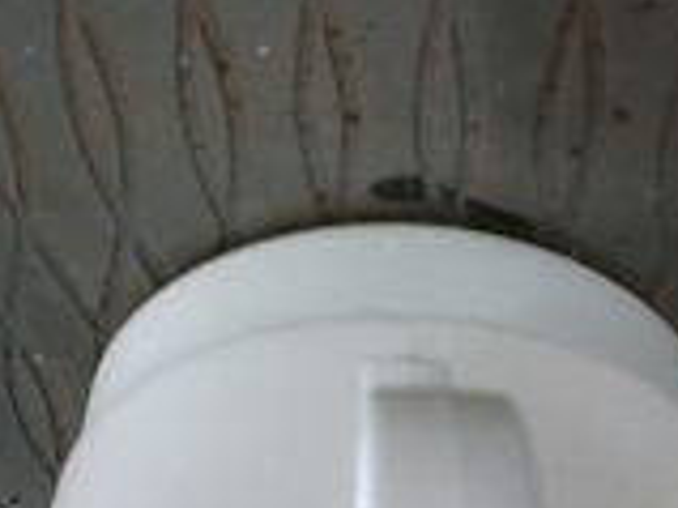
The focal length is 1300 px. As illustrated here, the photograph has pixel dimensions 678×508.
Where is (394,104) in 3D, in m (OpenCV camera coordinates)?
(0.005, -0.012, 0.107)

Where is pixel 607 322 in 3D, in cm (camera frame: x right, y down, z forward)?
(2.4, 0.6, 11.7)

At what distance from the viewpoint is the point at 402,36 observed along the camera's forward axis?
102 millimetres

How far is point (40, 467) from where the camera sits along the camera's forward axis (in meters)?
0.153

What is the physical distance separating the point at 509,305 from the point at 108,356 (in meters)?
0.043

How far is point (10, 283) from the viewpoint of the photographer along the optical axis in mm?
129

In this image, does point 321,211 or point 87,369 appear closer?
point 321,211

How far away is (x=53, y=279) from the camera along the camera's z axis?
128 mm

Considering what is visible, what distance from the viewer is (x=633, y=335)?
4.66 inches

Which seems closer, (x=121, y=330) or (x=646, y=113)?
(x=646, y=113)

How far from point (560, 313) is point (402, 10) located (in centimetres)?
3.2

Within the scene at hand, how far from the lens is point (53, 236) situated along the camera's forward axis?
123 millimetres

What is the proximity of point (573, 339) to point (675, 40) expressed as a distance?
28mm

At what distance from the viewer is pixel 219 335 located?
0.381 feet

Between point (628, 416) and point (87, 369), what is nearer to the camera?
point (628, 416)

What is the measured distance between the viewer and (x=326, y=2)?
0.100 m

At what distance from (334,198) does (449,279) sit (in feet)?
0.041

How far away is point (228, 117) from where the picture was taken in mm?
110

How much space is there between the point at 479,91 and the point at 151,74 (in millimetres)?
27

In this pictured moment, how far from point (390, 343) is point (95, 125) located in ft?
0.104

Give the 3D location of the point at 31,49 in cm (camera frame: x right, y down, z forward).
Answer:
(-2.5, -1.7, 10.7)
